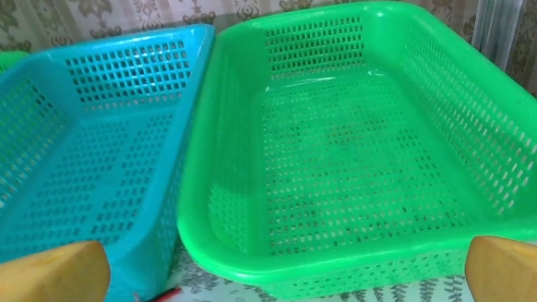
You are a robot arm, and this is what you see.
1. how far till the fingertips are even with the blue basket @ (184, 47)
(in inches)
15.9in forward.
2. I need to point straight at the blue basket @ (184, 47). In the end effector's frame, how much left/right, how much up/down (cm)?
Shift 12.9cm left and 4.3cm down.
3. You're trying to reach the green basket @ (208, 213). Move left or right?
Left, as far as I can tell.
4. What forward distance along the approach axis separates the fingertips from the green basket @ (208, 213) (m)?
About 0.121m, forward only.
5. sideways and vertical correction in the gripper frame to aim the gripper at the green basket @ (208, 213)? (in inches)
It's 2.0in left and 3.4in down.
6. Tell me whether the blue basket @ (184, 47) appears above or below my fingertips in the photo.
In the photo, the blue basket @ (184, 47) is above the fingertips.
